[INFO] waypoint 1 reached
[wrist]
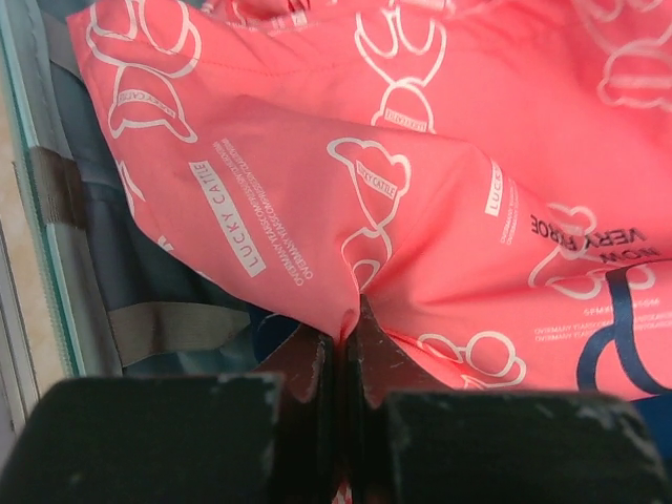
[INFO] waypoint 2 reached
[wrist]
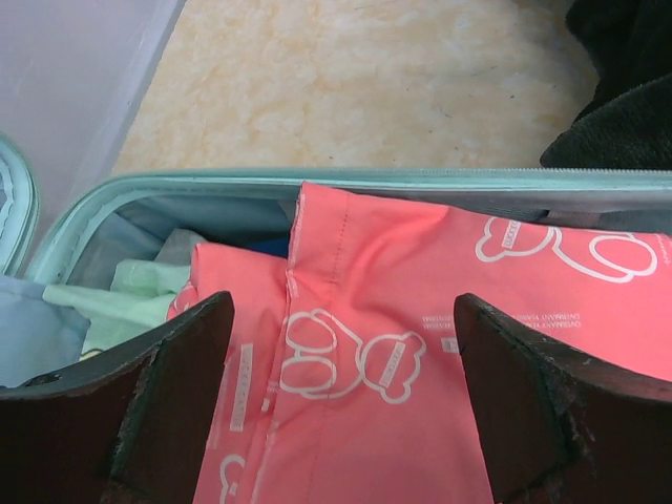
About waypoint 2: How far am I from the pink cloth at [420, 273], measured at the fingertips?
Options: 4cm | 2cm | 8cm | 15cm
4cm
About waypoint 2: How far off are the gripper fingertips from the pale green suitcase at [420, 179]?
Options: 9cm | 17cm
9cm
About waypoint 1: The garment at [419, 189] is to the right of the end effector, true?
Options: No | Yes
Yes
